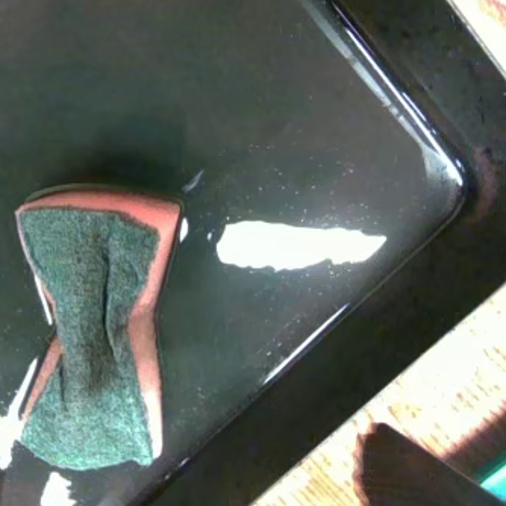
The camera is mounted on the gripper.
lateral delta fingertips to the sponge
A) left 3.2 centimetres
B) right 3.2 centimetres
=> A)
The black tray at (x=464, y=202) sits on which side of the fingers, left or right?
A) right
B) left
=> A)
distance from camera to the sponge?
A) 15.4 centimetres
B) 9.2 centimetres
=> A)
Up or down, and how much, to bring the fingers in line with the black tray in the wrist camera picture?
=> Up 1.7 centimetres
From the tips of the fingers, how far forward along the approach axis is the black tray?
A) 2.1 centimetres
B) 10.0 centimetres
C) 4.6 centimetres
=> B)
